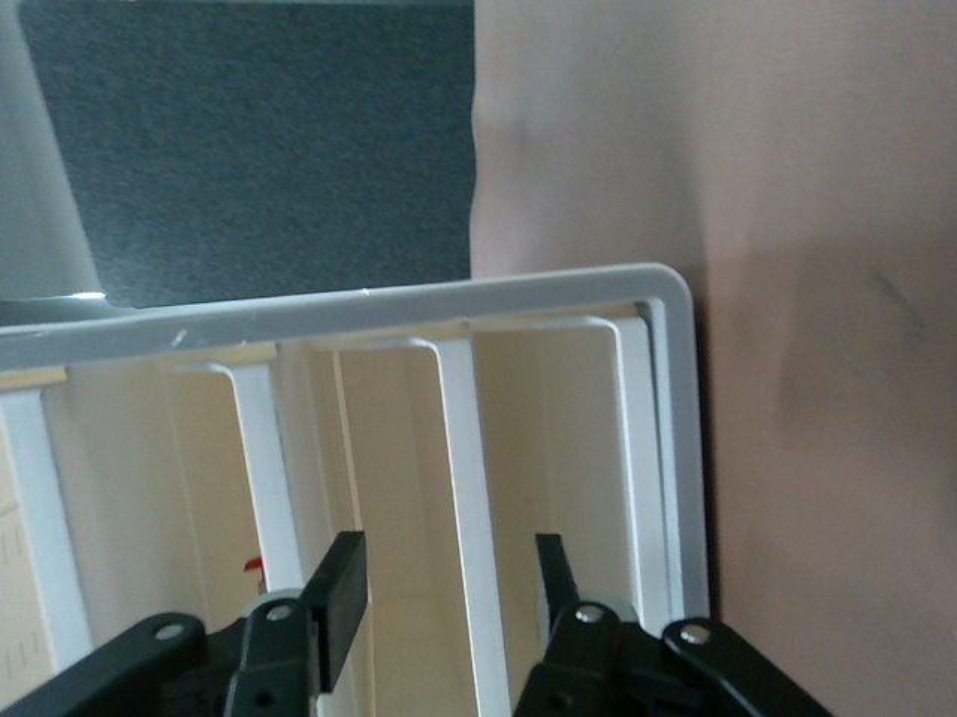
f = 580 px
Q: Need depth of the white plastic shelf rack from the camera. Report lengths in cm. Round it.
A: 22
